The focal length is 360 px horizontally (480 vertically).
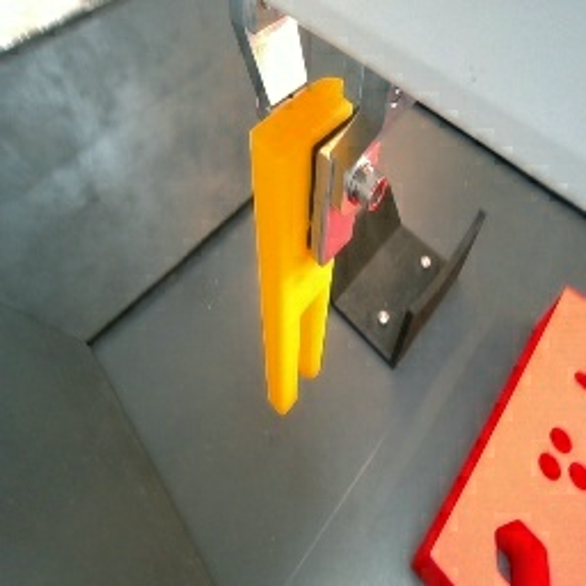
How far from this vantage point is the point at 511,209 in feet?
1.429

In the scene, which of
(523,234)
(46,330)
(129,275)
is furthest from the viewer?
(523,234)

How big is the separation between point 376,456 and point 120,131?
0.347 meters

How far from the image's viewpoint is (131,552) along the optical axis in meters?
0.244

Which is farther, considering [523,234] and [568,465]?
[523,234]

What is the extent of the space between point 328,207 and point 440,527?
21.4cm

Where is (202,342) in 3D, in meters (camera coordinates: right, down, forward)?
(-0.085, 0.036, 0.365)

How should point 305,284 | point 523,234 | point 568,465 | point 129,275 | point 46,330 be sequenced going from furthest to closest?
1. point 523,234
2. point 129,275
3. point 46,330
4. point 568,465
5. point 305,284

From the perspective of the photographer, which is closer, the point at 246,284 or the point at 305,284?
the point at 305,284

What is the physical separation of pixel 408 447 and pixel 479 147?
0.344 meters

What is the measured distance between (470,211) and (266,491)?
1.119ft

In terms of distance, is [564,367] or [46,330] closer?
[564,367]

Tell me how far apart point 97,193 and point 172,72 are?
130 mm

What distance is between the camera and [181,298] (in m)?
0.388

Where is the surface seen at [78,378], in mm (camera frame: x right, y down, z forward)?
(-186, 56, 319)

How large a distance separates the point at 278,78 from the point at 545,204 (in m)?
0.451

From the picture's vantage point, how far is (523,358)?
1.067ft

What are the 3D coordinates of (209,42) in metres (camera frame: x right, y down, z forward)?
(-0.088, -0.218, 0.409)

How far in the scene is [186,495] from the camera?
0.986ft

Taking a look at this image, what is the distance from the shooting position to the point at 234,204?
1.406 ft

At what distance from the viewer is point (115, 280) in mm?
369

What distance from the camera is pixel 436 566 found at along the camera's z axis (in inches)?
9.24

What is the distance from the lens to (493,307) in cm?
37.5
